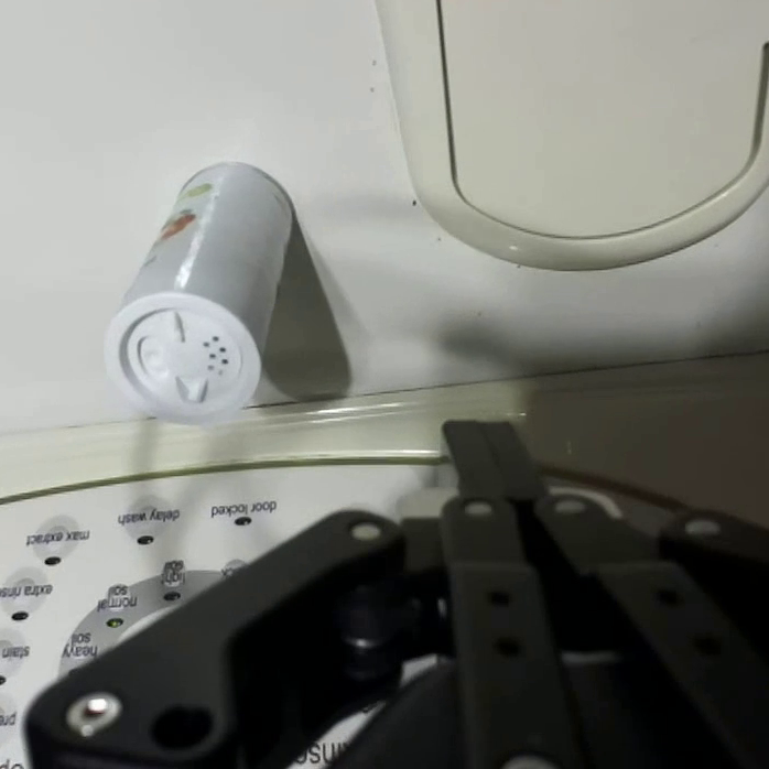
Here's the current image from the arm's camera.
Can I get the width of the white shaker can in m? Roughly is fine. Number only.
0.04
